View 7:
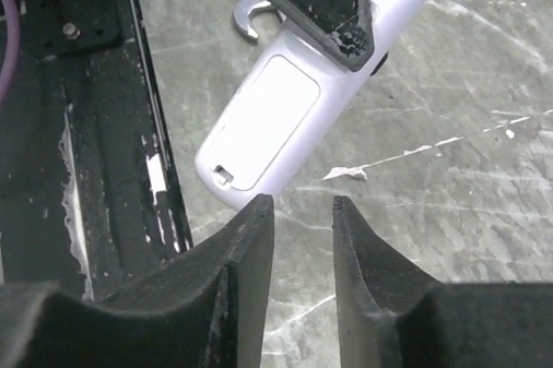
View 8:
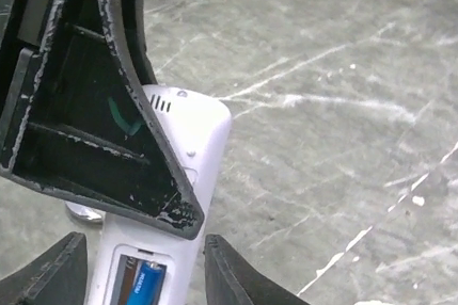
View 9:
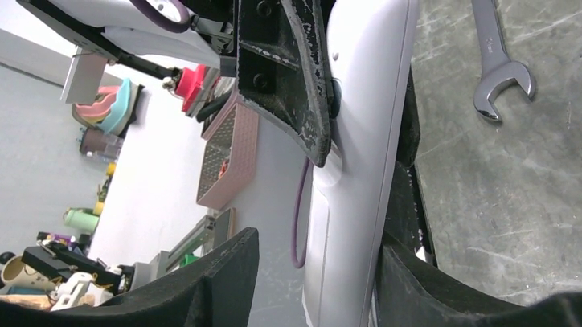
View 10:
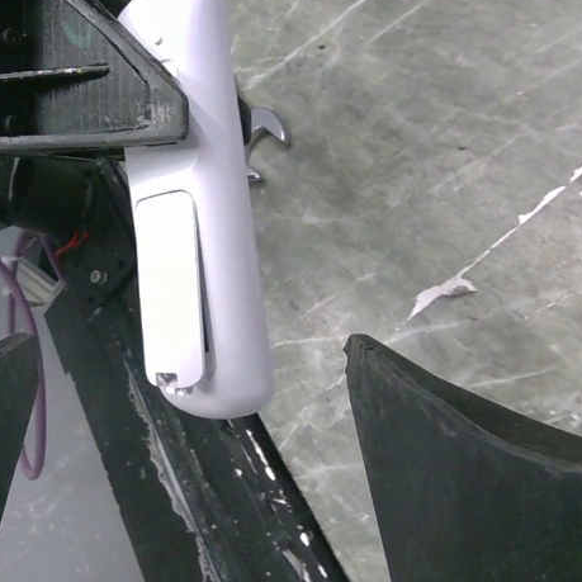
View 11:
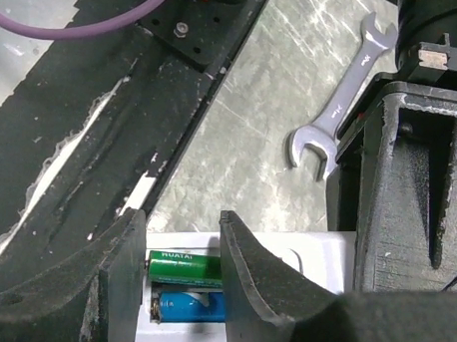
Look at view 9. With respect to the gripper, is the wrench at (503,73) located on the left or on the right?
With respect to the fingers, the wrench at (503,73) is located on the right.
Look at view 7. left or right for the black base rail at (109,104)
To reach the black base rail at (109,104), the hand has to go left.
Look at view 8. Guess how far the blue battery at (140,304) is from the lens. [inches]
In camera coordinates, the blue battery at (140,304) has a depth of 8.1 inches.
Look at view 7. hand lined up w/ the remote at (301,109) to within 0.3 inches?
No.
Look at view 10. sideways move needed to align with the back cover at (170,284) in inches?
The side offset from the fingertips to the back cover at (170,284) works out to 0.3 inches to the left.
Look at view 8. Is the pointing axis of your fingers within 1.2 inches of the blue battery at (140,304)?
No.
